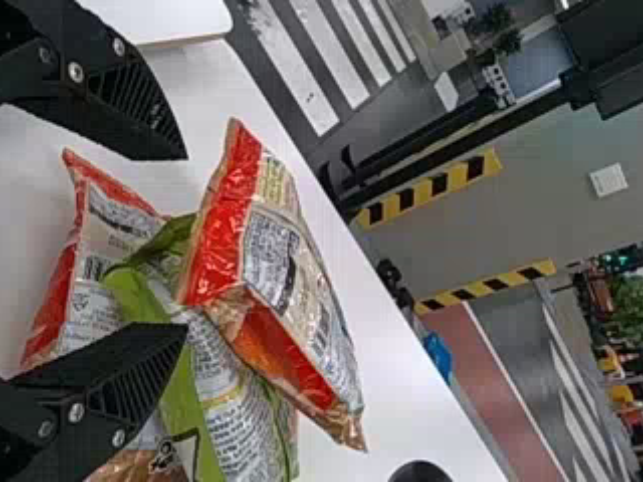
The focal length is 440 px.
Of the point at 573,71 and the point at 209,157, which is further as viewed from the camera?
the point at 573,71

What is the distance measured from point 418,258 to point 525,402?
2.35 m

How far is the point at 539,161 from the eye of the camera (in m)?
1.98

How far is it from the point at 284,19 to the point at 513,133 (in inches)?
61.12

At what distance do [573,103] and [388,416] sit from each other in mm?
1045

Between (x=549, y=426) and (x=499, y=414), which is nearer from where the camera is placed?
(x=499, y=414)

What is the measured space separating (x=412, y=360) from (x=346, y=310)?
18.3cm

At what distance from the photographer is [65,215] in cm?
33.6

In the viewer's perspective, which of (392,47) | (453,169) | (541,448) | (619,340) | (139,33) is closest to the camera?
(139,33)

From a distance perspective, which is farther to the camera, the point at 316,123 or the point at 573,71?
the point at 316,123

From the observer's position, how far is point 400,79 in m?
4.63

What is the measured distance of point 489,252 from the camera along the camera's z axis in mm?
2248

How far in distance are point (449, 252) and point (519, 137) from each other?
674mm

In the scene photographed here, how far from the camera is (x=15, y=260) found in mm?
297

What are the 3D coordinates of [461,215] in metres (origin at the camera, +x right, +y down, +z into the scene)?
(0.716, -0.129, 2.223)

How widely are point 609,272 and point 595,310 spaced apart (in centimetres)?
86.6

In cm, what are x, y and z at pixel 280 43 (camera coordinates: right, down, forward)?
(-23.5, -113.1, 248.3)

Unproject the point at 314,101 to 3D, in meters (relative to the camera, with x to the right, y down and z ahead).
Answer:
(-0.041, -0.821, 2.562)

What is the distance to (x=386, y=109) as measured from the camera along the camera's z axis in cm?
375.9

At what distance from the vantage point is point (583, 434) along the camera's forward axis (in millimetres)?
5454

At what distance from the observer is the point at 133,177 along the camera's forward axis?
387mm

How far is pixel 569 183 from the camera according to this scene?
197.5 centimetres

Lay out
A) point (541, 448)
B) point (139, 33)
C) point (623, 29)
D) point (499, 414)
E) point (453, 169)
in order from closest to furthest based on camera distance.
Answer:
point (139, 33) → point (623, 29) → point (453, 169) → point (499, 414) → point (541, 448)
